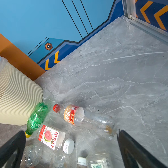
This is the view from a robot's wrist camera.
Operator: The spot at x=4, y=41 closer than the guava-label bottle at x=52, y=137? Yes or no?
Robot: no
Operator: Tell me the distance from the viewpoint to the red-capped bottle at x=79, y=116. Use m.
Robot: around 0.302 m
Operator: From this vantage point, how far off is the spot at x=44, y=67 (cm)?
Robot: around 61.7 cm
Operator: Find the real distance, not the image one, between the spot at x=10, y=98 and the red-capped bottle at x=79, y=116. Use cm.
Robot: around 28.7 cm
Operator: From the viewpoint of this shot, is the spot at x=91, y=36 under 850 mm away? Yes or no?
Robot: yes
